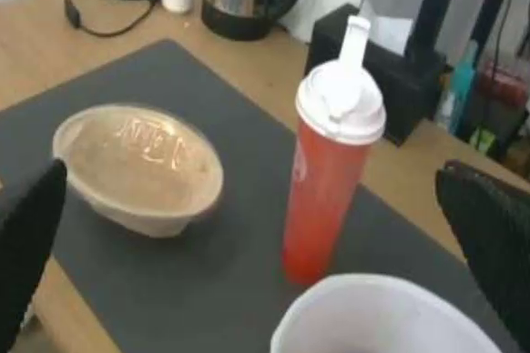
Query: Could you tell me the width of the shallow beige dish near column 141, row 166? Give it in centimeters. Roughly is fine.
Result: Just about 15 cm.
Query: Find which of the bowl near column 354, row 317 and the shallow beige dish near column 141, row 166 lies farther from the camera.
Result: The farther one is the shallow beige dish.
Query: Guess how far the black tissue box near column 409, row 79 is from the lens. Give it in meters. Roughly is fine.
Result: Somewhere near 0.70 m.
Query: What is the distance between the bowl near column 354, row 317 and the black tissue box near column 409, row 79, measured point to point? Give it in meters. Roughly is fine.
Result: About 0.38 m apart.
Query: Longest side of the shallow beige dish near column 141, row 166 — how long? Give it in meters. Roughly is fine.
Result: It's about 0.21 m long.
